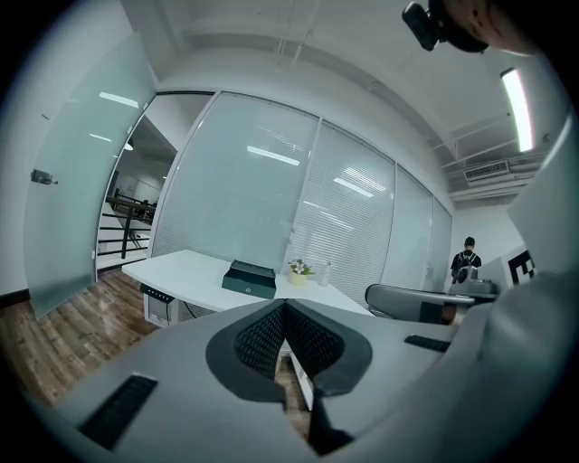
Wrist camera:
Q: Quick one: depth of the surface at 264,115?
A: Roughly 1106mm
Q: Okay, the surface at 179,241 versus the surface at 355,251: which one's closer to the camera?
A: The surface at 179,241
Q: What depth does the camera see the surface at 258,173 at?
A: Roughly 1090mm
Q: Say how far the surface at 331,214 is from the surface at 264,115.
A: Roughly 1196mm
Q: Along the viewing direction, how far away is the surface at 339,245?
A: Roughly 1229mm
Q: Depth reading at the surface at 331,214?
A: Roughly 1220mm
